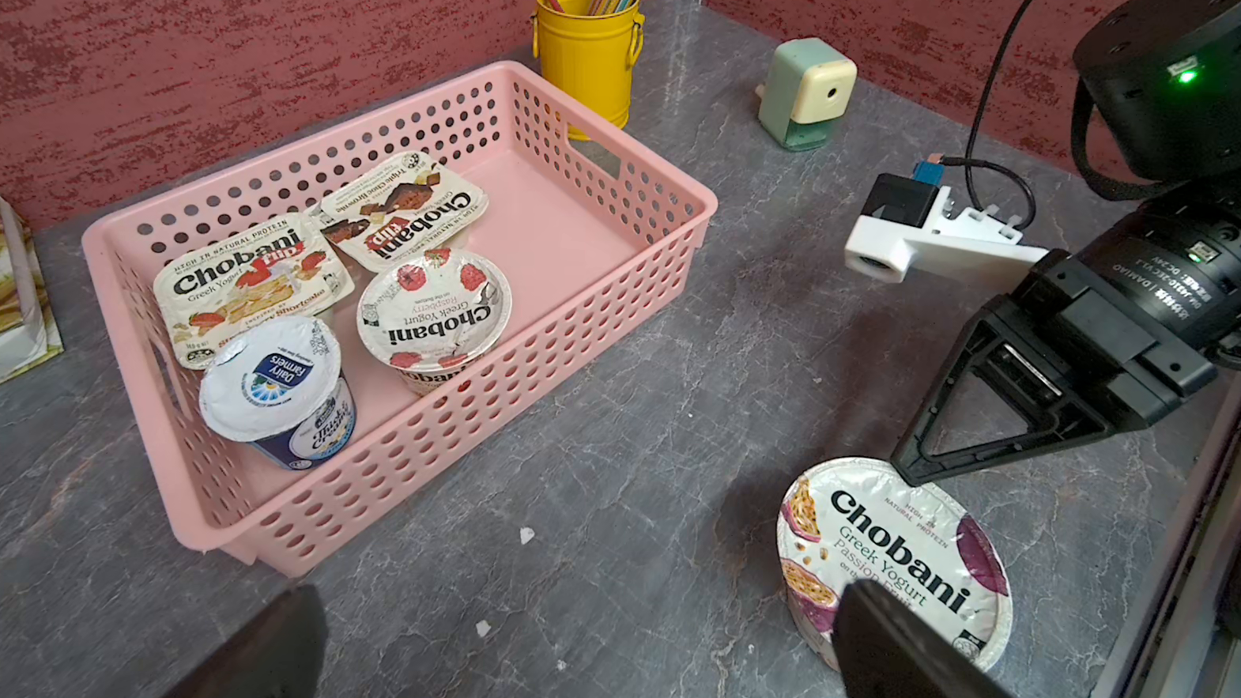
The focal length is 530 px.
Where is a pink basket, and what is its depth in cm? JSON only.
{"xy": [594, 239], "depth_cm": 45.4}
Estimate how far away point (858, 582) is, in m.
0.091
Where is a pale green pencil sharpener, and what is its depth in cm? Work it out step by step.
Position in the image: (804, 91)
Edges: (768, 76), (843, 112)
Span in pixels = sqrt((843 - 768)^2 + (112 - 76)^2) = 83 px
Real span: about 7.8 cm
Depth = focal length * real span / span in pixels = 530 * 7.8 / 83 = 49.8 cm
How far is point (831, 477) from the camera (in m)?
0.269
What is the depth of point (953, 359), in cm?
25.7
